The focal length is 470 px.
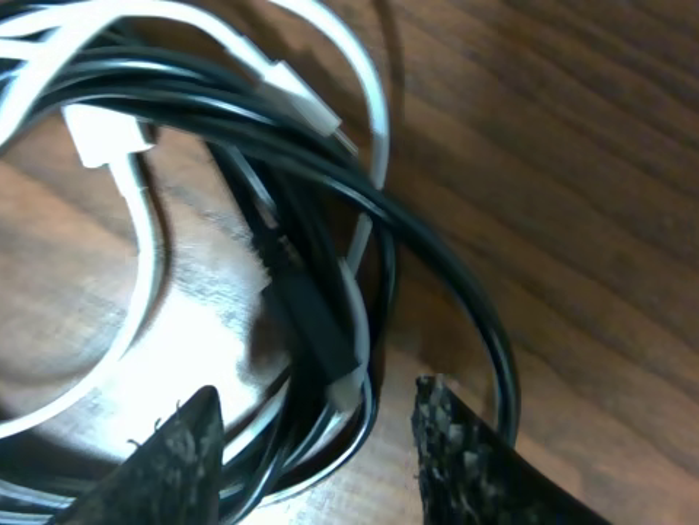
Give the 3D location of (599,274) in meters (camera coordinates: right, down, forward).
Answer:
(0.054, 0.003, 0.108)

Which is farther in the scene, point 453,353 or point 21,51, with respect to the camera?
point 453,353

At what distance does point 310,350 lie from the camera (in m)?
0.093

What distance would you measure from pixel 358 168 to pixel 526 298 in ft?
0.155

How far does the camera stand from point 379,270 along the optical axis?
108 mm

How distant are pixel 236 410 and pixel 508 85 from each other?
0.310ft

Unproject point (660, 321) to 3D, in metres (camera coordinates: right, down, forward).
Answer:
(0.068, 0.013, 0.110)

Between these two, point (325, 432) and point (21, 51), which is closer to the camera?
point (21, 51)

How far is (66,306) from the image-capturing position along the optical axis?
0.106 m

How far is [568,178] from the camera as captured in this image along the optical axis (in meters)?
0.104

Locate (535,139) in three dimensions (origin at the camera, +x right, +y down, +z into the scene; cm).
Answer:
(3.9, -2.6, 10.2)

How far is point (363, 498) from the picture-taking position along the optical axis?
0.116 m

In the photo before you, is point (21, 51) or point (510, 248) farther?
point (510, 248)

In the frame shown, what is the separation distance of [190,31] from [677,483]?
0.151 metres

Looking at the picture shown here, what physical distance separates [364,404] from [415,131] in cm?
6.2

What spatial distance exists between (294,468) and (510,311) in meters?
0.062

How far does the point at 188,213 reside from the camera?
103mm

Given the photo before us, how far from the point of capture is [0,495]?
11.2 cm

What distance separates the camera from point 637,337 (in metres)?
0.111

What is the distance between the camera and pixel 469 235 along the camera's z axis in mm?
106

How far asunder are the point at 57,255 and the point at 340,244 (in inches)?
2.58
